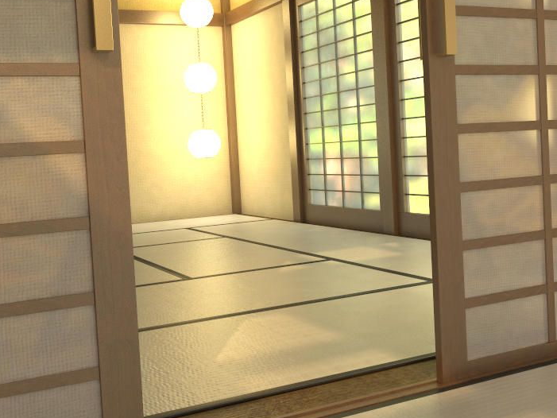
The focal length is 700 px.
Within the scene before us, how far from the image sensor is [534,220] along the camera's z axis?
92.3 inches

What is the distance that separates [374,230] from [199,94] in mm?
3139

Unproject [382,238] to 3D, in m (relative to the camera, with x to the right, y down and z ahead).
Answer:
(0.81, 0.22, 5.54)

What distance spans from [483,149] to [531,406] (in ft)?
2.53

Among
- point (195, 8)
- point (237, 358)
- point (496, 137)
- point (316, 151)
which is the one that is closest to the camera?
point (496, 137)

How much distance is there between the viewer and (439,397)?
206 centimetres

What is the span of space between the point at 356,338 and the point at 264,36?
5.34 meters

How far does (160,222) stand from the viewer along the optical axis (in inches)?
307

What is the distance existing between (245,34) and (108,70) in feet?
21.2

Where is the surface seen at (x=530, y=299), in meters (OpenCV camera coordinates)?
(0.82, 0.30, 2.35)

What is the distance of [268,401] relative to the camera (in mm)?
2113

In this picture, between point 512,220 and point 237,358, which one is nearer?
point 512,220

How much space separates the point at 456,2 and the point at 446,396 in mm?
1173

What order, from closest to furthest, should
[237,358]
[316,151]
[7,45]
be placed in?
[7,45] → [237,358] → [316,151]

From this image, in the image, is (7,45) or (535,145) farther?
(535,145)

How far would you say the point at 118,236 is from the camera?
1.68m

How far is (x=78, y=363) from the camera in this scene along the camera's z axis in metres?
1.66

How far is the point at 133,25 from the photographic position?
25.4ft

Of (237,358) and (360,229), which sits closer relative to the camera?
(237,358)

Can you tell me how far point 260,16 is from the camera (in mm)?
7543

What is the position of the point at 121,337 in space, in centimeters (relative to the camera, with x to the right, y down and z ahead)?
(-38, 31, 170)

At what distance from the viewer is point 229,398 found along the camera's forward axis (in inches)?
83.7

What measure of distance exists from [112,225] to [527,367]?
1.42m
